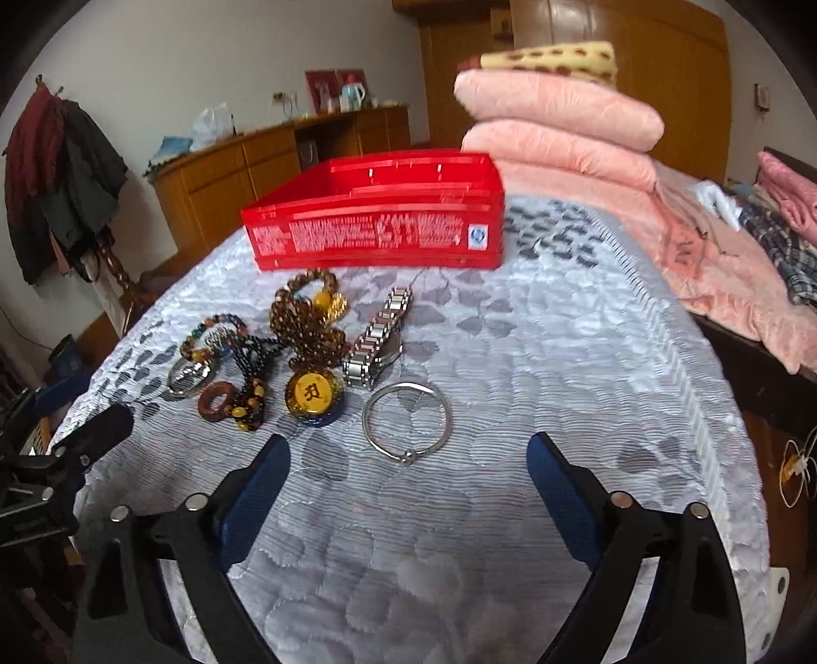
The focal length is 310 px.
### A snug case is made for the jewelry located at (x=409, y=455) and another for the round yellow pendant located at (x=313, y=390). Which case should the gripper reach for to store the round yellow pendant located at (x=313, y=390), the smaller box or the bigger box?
The smaller box

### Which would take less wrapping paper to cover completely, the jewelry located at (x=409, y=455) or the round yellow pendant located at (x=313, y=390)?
The round yellow pendant

